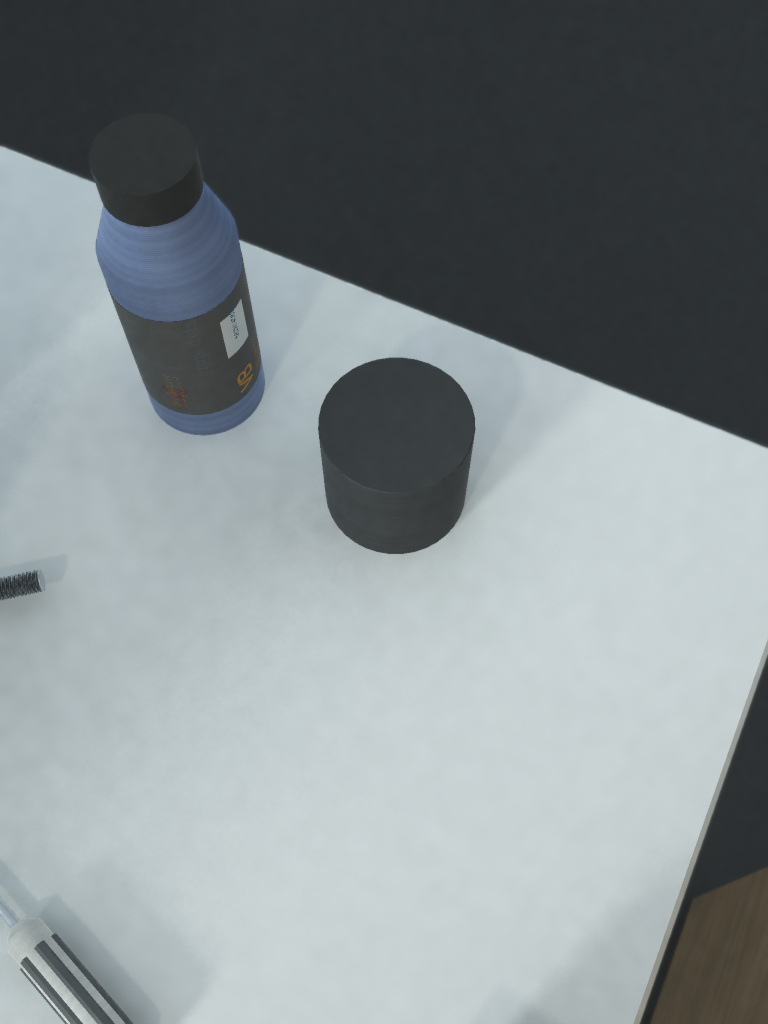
<question>closer one? the spot at x=589, y=179 / the bottle seen at x=176, y=275</question>
<answer>The bottle seen at x=176, y=275, it seems.</answer>
<question>So which is further, the spot at x=244, y=407 or the spot at x=117, y=123?</question>
<answer>That's the spot at x=244, y=407.</answer>
<question>which one is more distant the cylinder seen at x=396, y=453 or the spot at x=65, y=303</question>
<answer>The spot at x=65, y=303 is further.</answer>
<question>What's the camera's distance to the spot at x=328, y=505 (cm)?</question>
<answer>That's 38.9 cm.</answer>
<question>distance the spot at x=65, y=303 and the spot at x=117, y=123
(in cm)</question>
<answer>They're about 13.4 cm apart.</answer>
